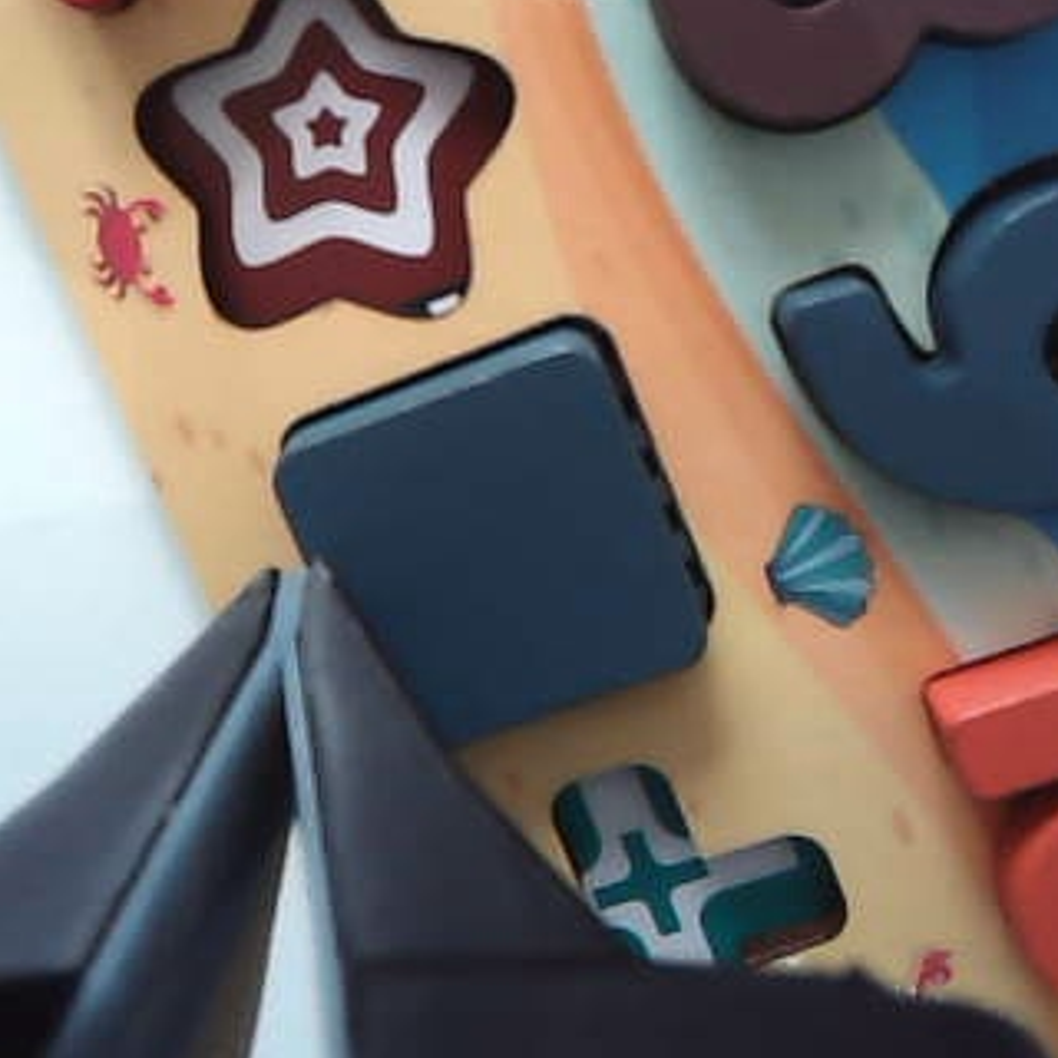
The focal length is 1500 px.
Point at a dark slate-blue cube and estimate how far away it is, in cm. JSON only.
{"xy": [484, 500], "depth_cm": 13.5}
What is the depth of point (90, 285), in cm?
14.6
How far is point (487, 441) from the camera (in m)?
0.134
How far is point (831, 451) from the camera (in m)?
0.142
